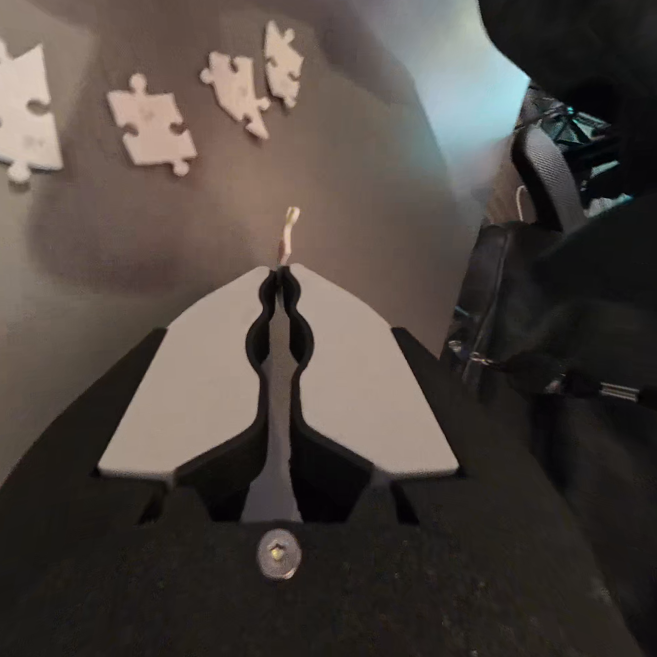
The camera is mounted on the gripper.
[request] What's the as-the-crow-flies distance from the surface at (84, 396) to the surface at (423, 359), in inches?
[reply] approximately 3 inches
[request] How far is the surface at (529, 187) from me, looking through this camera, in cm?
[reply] approximately 43 centimeters
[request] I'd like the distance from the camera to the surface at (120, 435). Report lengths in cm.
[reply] approximately 7 centimeters
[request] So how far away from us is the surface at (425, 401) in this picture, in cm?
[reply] approximately 8 centimeters
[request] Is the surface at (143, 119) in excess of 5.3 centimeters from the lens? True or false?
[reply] true
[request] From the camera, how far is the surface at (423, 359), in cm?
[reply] approximately 9 centimeters
